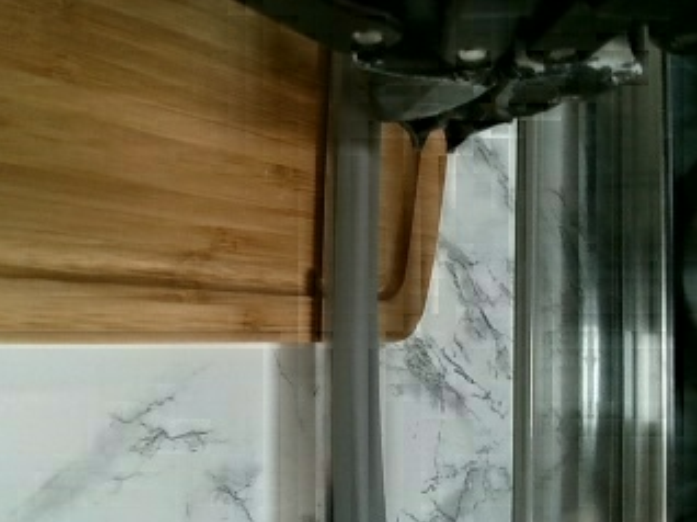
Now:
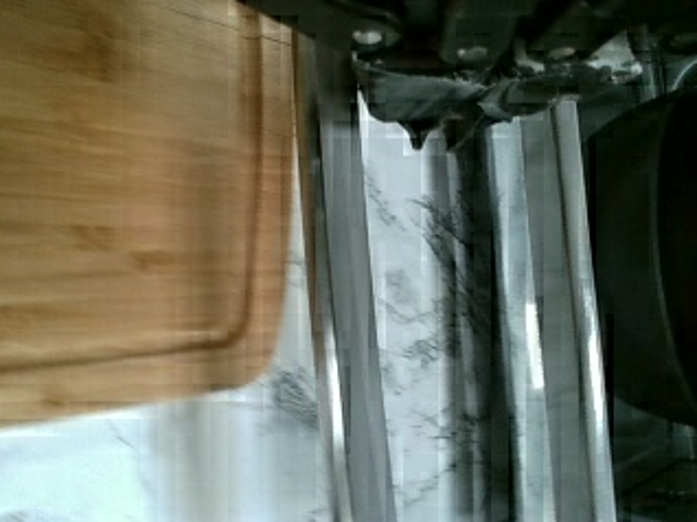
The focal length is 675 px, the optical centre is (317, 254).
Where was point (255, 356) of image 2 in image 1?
[411, 315]
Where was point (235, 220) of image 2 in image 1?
[404, 182]
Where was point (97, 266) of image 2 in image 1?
[293, 206]
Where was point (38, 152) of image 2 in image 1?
[256, 93]
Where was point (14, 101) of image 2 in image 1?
[242, 44]
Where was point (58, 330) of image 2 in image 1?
[258, 259]
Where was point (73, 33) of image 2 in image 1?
out of view
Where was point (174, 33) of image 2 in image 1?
out of view
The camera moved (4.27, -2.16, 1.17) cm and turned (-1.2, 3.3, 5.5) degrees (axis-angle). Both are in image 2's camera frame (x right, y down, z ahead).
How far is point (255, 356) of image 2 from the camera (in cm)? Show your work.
In image 1: (411, 315)
Lens distortion: small
With the camera's turn undone = (411, 315) rotated by (1.2, -3.3, -5.5) degrees = (376, 293)
Shift in x = 376 − 255 = 121 px
Pixels from centre = 376 − 317 = 59 px
Depth = (focal length × move right − pixels from centre × move ahead) ÷ shift = (675 × 4.27 − 59 × 1.17) ÷ 121 = (2882.25 − 69.03) ÷ 121 = 2813.22 ÷ 121 = 23.2 cm
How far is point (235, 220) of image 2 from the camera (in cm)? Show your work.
In image 1: (404, 182)
Lens distortion: small
With the camera's turn undone = (404, 182) rotated by (1.2, -3.3, -5.5) degrees = (357, 162)
Shift in x = 357 − 235 = 122 px
Pixels from centre = 357 − 317 = 40 px
Depth = (focal length × move right − pixels from centre × move ahead) ÷ shift = (675 × 4.27 − 40 × 1.17) ÷ 122 = (2882.25 − 46.8) ÷ 122 = 2835.45 ÷ 122 = 23.2 cm
